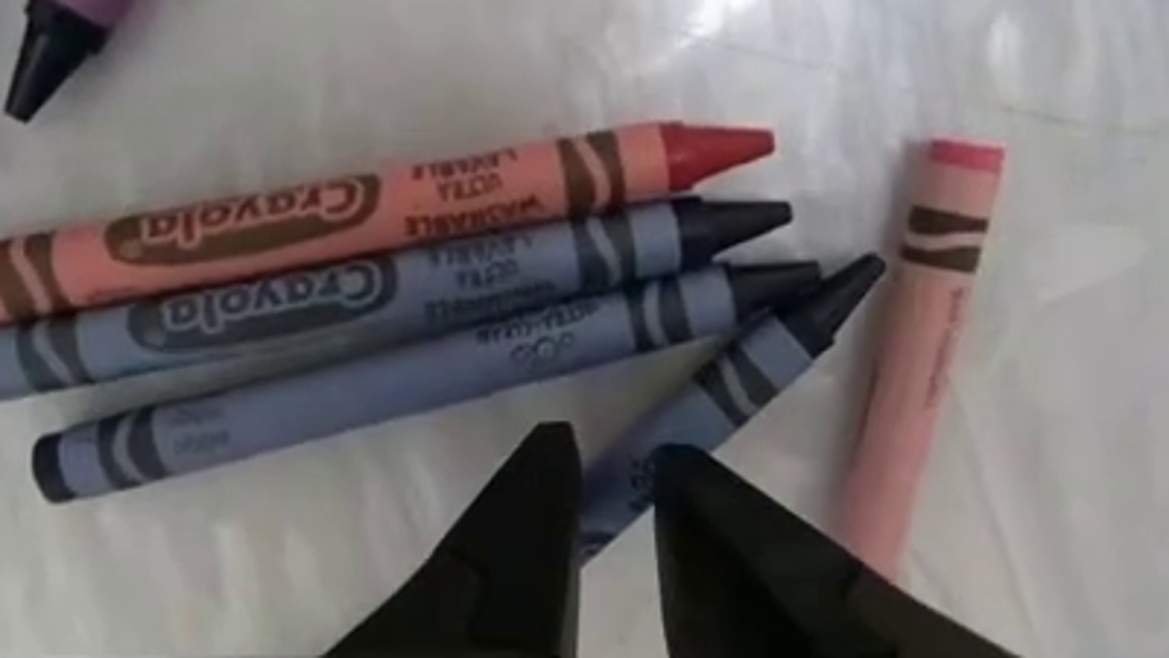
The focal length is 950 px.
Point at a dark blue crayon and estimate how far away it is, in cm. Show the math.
Pixel: (176, 437)
Opposite edges: (33, 475), (816, 270)
Span in the image = √((816 − 33)² + (475 − 270)²) = 809 px
Physical span ≈ 9.8 cm
Depth = focal length × physical span ÷ span in the image = 950 × 9.8 ÷ 809 = 11.5 cm
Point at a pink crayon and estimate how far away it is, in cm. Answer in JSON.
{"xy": [957, 188], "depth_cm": 12.0}
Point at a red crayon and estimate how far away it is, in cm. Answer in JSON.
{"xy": [241, 238], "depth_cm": 10.6}
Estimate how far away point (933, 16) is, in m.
0.125
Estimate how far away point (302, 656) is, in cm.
13.1
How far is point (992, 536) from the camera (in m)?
0.140
